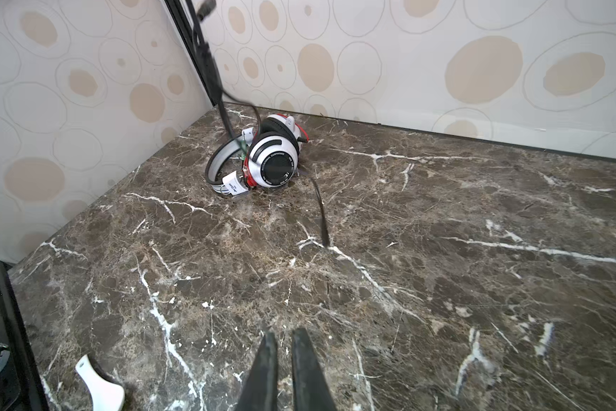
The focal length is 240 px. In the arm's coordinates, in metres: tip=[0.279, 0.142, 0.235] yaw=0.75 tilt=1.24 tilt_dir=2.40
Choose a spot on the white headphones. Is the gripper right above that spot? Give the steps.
White headphones: pixel (270, 163)
Going straight down, the gripper lands at: (330, 408)
Error right in the image ≈ -0.058 m
Error up in the image ≈ 0.322 m
Image right, in the arm's axes = (cos(yaw), sin(yaw)) = (cos(0.75), sin(0.75)) = (0.732, 0.682)
Image up, in the arm's axes = (-sin(yaw), cos(yaw)) = (-0.682, 0.732)
Move = error right × image right + error up × image up = -0.058 × (0.732, 0.682) + 0.322 × (-0.682, 0.732) = (-0.262, 0.196) m
Target = tip + move = (0.279, 0.142) + (-0.262, 0.196) = (0.017, 0.338) m
Length of the move = √((-0.262)² + 0.196²) = 0.327 m
Lined up (within 0.02 m)? 0.327 ≥ 0.02, so no
